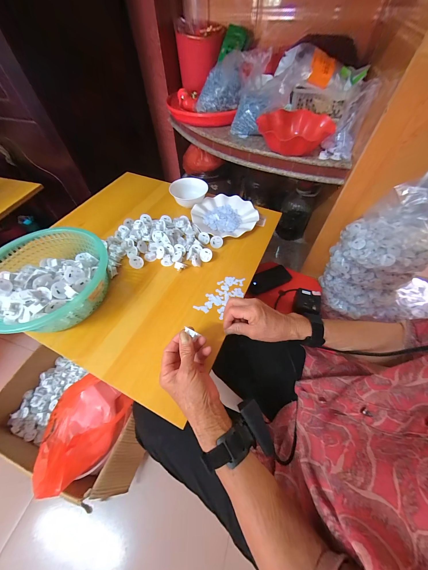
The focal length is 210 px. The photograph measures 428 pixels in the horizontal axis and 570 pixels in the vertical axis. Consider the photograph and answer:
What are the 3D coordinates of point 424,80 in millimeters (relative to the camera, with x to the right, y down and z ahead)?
(429, -417, 417)

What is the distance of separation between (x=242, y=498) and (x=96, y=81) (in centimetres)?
132.6

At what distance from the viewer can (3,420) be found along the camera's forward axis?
68.4cm

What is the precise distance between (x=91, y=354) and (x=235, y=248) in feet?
1.313

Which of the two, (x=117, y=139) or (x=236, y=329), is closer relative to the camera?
(x=236, y=329)

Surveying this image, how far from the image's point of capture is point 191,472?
1.188ft

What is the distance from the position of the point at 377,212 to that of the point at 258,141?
17.74 inches

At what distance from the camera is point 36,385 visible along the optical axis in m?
0.759

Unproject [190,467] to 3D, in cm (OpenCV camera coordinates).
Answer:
(-4.2, 32.4, 36.4)

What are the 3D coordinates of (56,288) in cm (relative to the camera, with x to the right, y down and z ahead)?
(-29.1, 0.7, 37.9)

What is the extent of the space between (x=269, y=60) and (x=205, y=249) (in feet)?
2.237

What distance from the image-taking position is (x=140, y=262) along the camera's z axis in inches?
19.61

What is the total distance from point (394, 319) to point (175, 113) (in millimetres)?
1114

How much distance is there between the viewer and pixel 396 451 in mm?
205

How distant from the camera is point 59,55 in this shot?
0.753m

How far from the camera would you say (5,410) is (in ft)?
2.244

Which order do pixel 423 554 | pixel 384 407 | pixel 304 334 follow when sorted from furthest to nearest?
pixel 304 334 → pixel 384 407 → pixel 423 554

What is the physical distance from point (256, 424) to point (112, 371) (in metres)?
0.258

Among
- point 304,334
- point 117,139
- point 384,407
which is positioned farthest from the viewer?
point 117,139

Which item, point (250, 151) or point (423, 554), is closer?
point (423, 554)

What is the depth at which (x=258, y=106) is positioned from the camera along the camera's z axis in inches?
25.85

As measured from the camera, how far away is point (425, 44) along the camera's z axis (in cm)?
38.3

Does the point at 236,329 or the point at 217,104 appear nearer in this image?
the point at 236,329
